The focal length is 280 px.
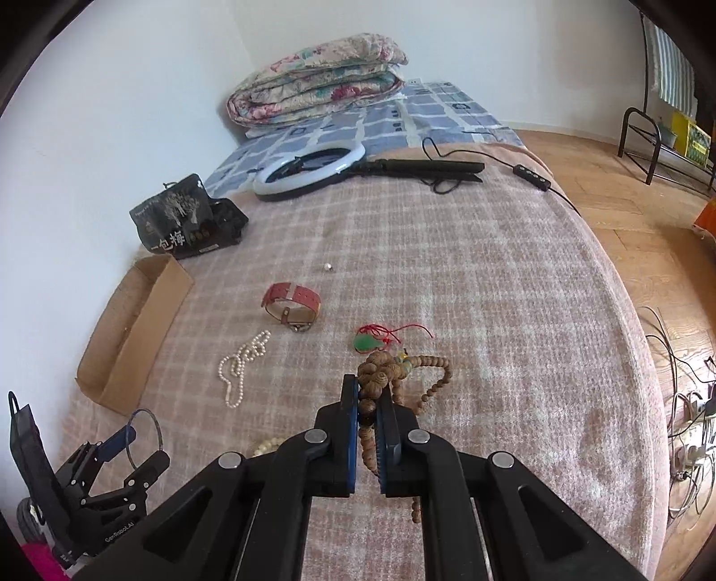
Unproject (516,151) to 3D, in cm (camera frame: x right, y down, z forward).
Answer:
(31.8, -32.5, 42.5)

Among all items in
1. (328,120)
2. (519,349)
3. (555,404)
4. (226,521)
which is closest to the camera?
(226,521)

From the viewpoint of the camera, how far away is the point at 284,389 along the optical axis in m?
0.25

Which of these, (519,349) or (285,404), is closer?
(519,349)

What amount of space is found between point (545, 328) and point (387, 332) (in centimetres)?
15.5

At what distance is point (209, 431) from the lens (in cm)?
24.2

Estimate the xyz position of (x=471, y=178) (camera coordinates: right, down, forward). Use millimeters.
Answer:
(173, -206, 368)

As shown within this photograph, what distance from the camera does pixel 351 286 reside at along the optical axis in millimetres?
305

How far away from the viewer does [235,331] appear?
312mm

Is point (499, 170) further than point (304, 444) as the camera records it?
Yes

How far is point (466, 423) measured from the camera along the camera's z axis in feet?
0.65

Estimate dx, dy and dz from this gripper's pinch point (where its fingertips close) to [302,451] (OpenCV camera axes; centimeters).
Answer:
(-1.7, 0.2, -6.2)

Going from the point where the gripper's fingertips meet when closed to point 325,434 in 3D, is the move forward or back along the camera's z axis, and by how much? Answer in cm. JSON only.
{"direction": "back", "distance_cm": 5.4}

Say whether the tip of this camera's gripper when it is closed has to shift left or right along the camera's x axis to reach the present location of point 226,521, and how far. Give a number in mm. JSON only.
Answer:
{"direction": "left", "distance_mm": 30}

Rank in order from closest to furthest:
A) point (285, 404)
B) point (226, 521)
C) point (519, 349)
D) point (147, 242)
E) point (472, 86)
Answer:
point (226, 521) → point (519, 349) → point (285, 404) → point (147, 242) → point (472, 86)

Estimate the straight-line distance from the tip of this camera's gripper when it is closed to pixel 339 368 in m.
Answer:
0.12

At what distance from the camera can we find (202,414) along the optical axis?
0.837 ft

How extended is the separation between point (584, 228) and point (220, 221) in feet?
1.80

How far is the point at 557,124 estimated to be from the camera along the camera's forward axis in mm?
1066

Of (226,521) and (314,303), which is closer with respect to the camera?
(226,521)

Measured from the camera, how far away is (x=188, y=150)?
0.73 m

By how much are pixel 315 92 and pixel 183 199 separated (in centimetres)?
83.4

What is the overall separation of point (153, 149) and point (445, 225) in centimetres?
90.2

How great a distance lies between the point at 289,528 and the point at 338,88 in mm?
1201

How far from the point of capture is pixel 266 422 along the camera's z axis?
0.24 m

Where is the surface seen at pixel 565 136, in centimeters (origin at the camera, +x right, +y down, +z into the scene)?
(127.3, -108.1, 108.2)

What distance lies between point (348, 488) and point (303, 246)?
350 millimetres
